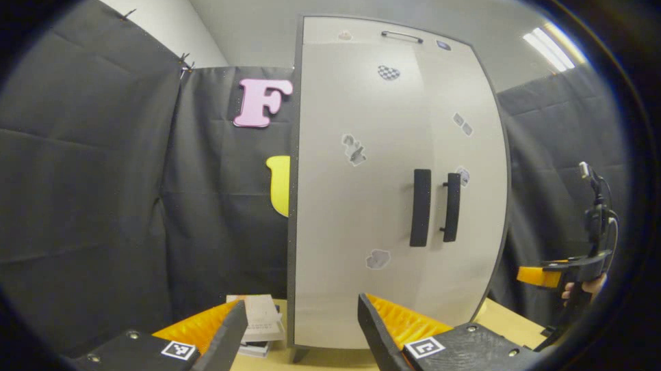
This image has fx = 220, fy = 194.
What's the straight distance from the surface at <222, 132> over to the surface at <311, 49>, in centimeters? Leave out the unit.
71.1

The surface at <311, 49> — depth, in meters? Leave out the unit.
0.428

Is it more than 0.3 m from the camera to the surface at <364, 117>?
yes

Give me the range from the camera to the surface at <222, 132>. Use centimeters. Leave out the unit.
94.0

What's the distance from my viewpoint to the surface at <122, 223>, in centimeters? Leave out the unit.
54.6

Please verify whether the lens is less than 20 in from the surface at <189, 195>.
no

